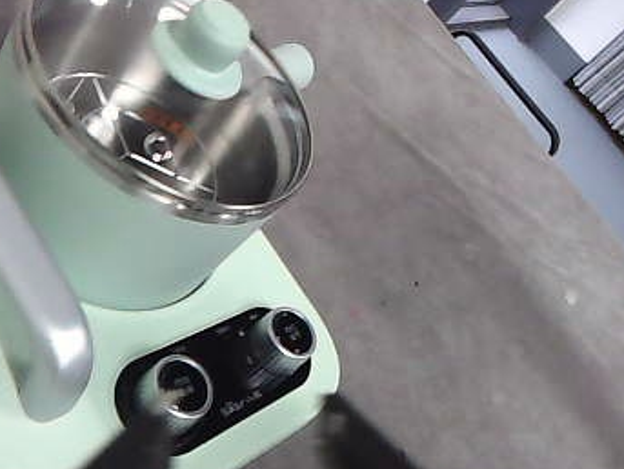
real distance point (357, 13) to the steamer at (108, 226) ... 0.613 meters
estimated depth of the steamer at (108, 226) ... 0.361 meters
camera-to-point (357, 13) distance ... 0.907 meters
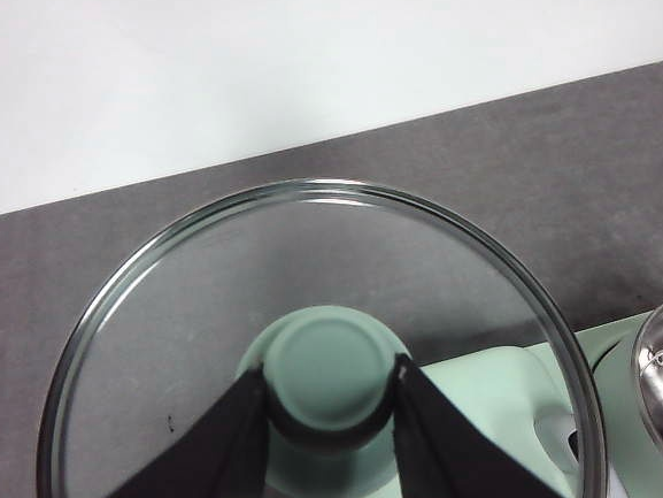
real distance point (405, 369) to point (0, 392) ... 0.502 meters
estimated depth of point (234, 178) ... 0.601 meters
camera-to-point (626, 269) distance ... 0.527 meters
